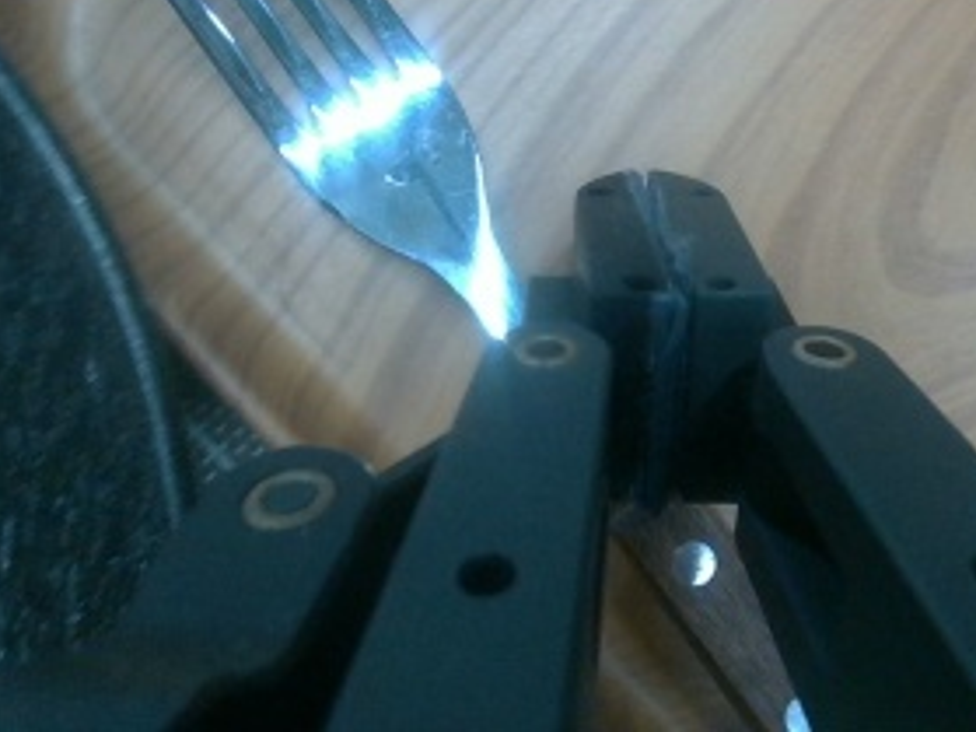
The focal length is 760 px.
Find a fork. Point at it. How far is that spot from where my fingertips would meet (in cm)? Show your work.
Where the fingertips would meet: at (624, 279), depth ~ 10.8 cm
Fork: at (362, 120), depth ~ 10.2 cm
Forward = object depth - fingertip depth = 10.2 - 10.8 = -0.6 cm
Right of the fingertips ~ -3.6 cm
Down from the fingertips ~ -2.1 cm
Straight-line distance = sqrt(forward**2 + right**2 + down**2) = sqrt((-0.6)**2 + (-3.6)**2 + (-2.1)**2) = 4.2 cm
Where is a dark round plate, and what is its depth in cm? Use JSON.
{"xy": [15, 474], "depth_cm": 8.4}
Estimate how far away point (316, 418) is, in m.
0.100
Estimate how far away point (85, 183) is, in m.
0.082
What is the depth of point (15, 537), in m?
0.084
